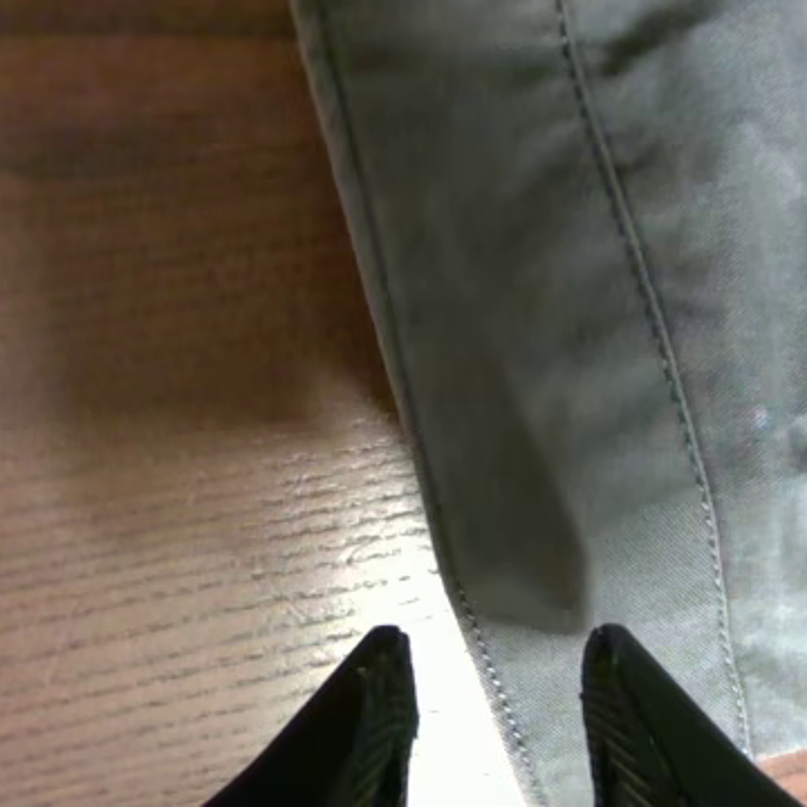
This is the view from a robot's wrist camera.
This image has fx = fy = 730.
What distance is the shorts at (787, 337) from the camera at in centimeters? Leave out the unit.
11.7

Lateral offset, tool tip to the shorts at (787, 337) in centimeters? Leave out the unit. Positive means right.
4.7

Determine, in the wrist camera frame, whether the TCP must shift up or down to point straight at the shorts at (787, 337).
up

